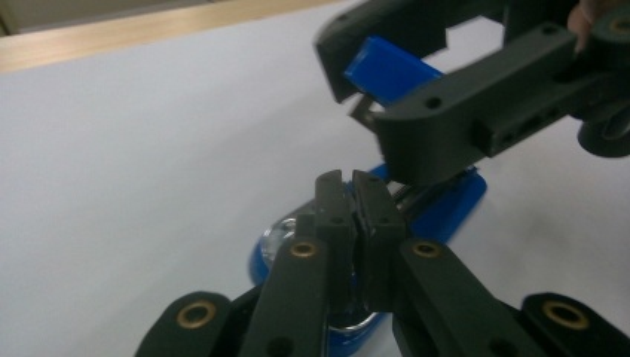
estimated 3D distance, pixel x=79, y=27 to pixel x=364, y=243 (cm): 35.8
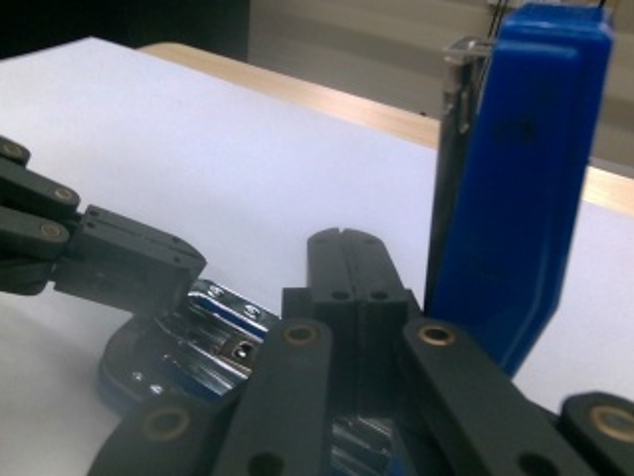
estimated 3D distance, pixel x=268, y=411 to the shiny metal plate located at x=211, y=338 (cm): 10.7
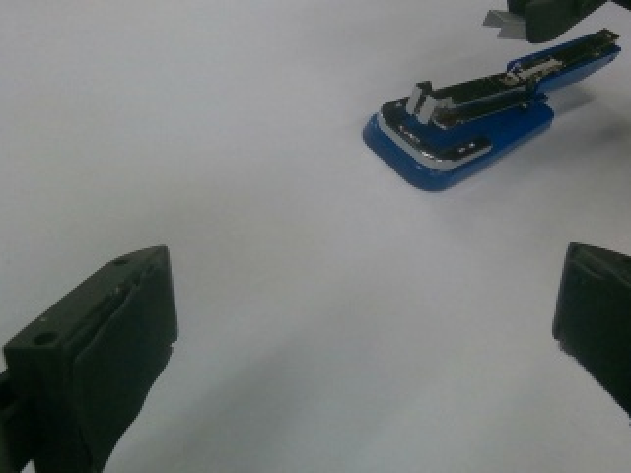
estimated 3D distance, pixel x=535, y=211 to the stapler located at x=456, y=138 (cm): 5.7
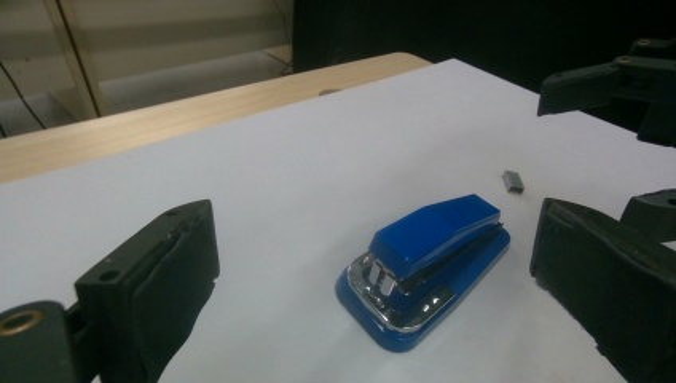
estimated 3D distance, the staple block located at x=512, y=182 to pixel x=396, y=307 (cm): 19.2
